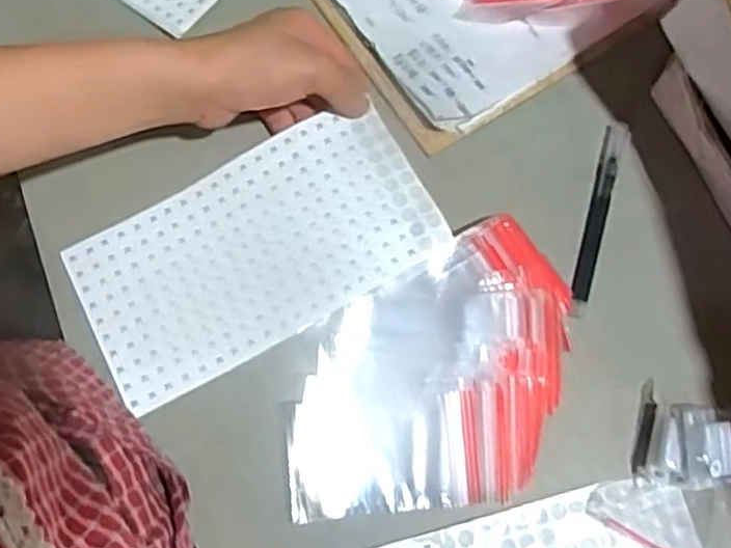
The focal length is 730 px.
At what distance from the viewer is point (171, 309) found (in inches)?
18.89

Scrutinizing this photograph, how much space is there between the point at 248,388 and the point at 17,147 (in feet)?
0.638

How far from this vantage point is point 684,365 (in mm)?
468

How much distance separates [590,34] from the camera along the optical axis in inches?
20.67

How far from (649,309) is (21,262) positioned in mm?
1178

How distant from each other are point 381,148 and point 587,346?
0.610 feet

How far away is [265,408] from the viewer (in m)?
0.461

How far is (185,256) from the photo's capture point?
490 millimetres

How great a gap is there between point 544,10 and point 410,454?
323 millimetres

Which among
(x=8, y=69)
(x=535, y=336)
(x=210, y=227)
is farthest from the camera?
(x=210, y=227)

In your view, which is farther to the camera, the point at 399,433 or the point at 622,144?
the point at 622,144

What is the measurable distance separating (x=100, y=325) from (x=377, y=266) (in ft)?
0.607

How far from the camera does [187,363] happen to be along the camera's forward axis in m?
0.469

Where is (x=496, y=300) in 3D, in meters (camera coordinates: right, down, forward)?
(0.080, 0.016, 0.448)

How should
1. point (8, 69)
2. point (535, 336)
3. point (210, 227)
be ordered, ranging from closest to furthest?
point (8, 69) → point (535, 336) → point (210, 227)

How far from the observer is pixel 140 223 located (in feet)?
1.619

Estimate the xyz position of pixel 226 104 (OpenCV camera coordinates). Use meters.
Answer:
(-0.083, -0.102, 0.441)

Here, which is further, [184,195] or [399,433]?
[184,195]

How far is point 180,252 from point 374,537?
0.222 meters

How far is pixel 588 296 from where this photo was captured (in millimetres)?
476

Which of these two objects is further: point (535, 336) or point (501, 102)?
point (501, 102)

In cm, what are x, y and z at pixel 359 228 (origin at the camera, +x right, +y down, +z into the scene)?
(-0.4, -2.9, 47.2)

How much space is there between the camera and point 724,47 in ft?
1.325
